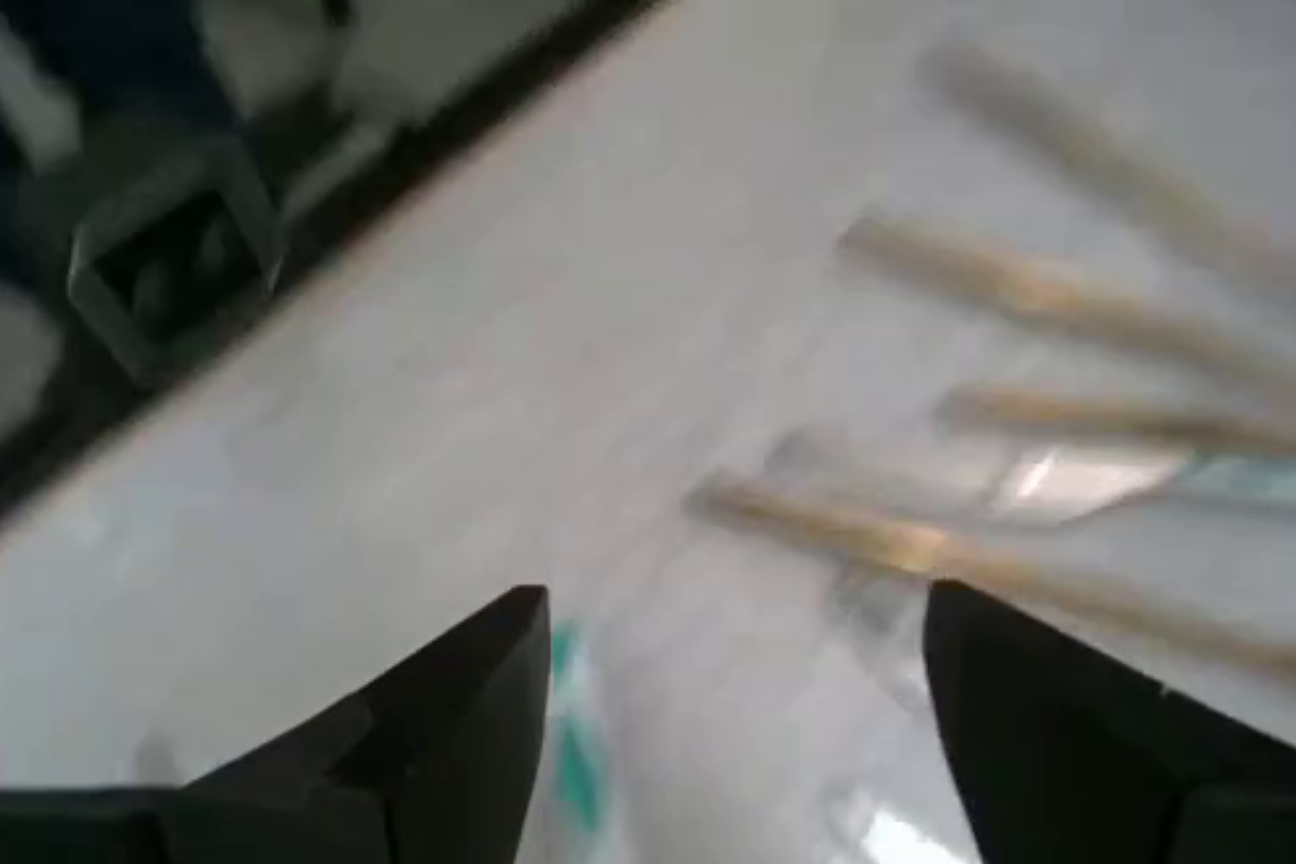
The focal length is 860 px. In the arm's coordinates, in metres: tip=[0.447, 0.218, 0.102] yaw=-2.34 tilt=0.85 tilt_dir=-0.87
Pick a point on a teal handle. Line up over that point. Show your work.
Teal handle: pixel (580, 788)
Going straight down, the gripper lands at: (643, 766)
Gap right in the picture: about -0.014 m
Gap up in the picture: about -0.005 m
Picture right, in the arm's axes = (cos(yaw), sin(yaw)) = (cos(-2.34), sin(-2.34)) = (-0.696, -0.718)
Picture up, in the arm's axes = (-sin(yaw), cos(yaw)) = (0.718, -0.696)
Move = gap right * picture right + gap up * picture up = -0.014 * (-0.696, -0.718) + (-0.005) * (0.718, -0.696) = (0.006, 0.014) m
Goal = tip + move = (0.447, 0.218) + (0.006, 0.014) = (0.453, 0.232) m
Length of the move = sqrt(0.006^2 + 0.014^2) = 0.015 m
Lined up before the move (within 0.02 m)? 0.015 < 0.02, so yes
